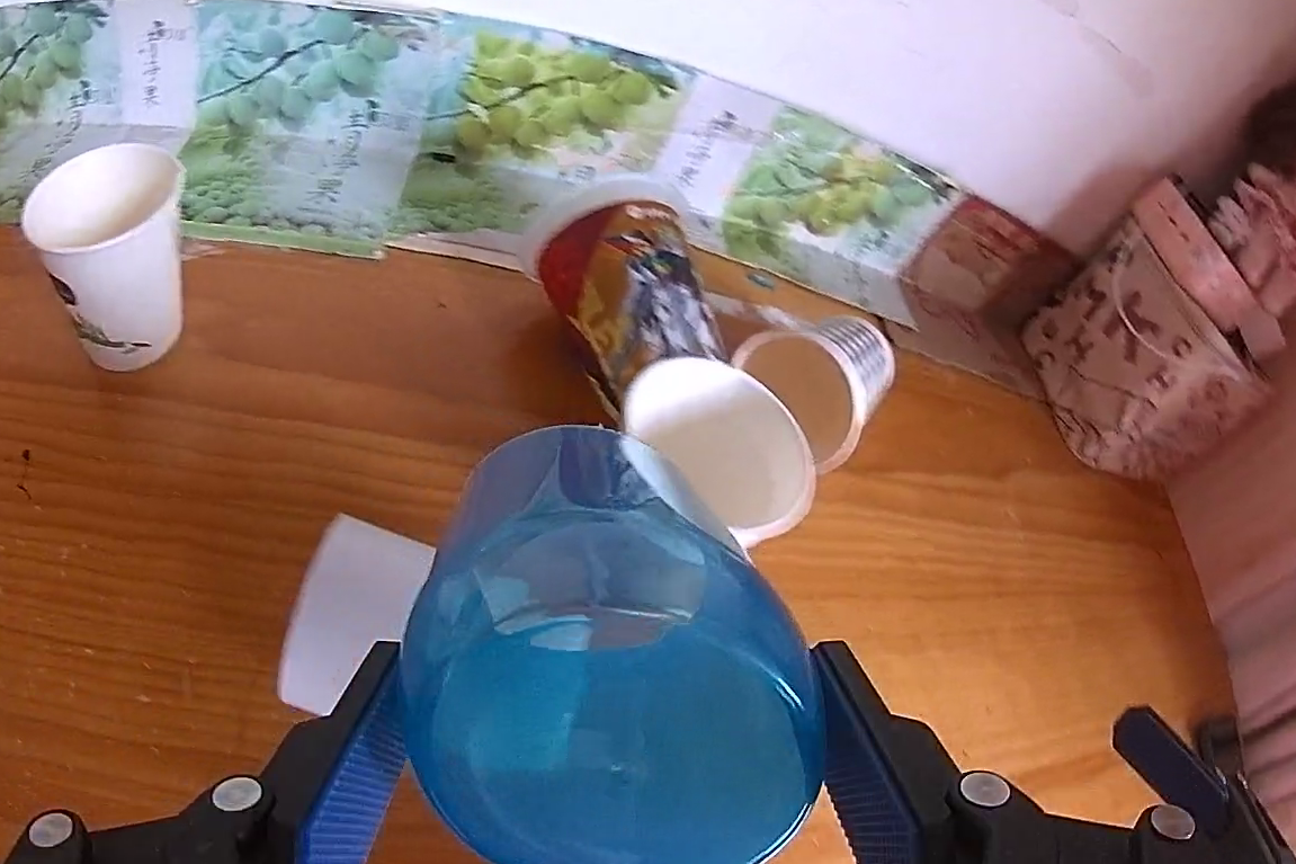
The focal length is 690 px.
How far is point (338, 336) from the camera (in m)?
0.310
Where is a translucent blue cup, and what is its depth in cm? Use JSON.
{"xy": [611, 705], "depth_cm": 8.3}
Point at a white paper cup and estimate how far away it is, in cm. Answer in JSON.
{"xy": [105, 228], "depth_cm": 23.7}
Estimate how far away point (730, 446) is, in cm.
24.6
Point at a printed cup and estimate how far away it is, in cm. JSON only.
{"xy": [605, 252], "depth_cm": 29.6}
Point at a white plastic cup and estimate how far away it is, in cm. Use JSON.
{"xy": [830, 370], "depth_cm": 31.0}
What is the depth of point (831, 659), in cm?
10.3
